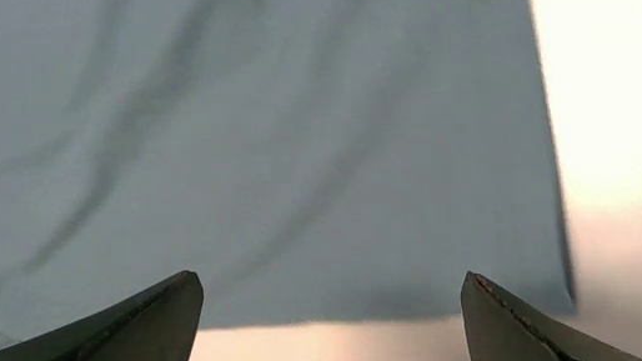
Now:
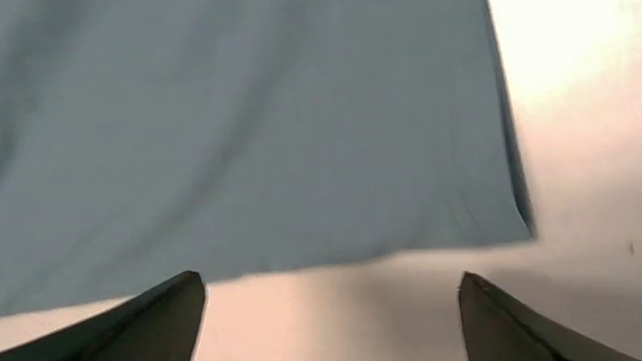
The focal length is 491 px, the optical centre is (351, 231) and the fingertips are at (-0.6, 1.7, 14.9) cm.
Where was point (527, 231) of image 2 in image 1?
[572, 306]
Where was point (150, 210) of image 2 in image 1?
[228, 257]
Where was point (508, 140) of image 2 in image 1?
[560, 222]
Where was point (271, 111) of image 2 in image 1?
[352, 181]
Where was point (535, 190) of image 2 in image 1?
[580, 272]
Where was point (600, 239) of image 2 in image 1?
[635, 319]
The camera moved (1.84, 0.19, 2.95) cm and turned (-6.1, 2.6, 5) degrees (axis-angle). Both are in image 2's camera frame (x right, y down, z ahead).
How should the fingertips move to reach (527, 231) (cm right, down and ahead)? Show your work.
Match in image 1: (572, 306)
Lens distortion: small, but there's too little parallax to triangulate reliably
Depth by eye ≈ 16.5 cm
Right of the camera = (x - centre x) × depth / focal length = (527 - 351) × 16.5 / 491 = 5.9 cm
Down from the camera = (y - centre y) × depth / focal length = (231 - 231) × 16.5 / 491 = 0.0 cm
From the fingertips = (right, down, depth) - fingertips = (5.9, 0.0, 16.5) - (-0.6, 1.7, 14.9) = (6.5, -1.7, 1.6) cm
Between the fingers? no
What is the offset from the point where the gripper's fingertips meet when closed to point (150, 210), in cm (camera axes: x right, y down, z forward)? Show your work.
Match in image 1: (228, 257)
Lens distortion: small
Corrected for the turn = (228, 257) rotated by (6.1, -2.6, -5) degrees = (205, 216)
Shift in x = 205 - 150 = 55 px
Pixels from centre = 205 - 351 = -146 px
Depth = (focal length × move right - pixels from centre × move ahead) / shift = (491 × 1.84 - (-146) × 2.95) / 55 = (903.44 - (-430.7)) / 55 = 1334.14 / 55 = 24.3 cm
Right of the camera = (x - centre x) × depth / focal length = (150 - 351) × 24.3 / 491 = -9.9 cm
Down from the camera = (y - centre y) × depth / focal length = (210 - 231) × 24.3 / 491 = -1.0 cm
From the fingertips = (right, down, depth) - fingertips = (-9.9, -1.0, 24.3) - (-0.6, 1.7, 14.9) = (-9.3, -2.7, 9.4) cm
Between the fingers? no
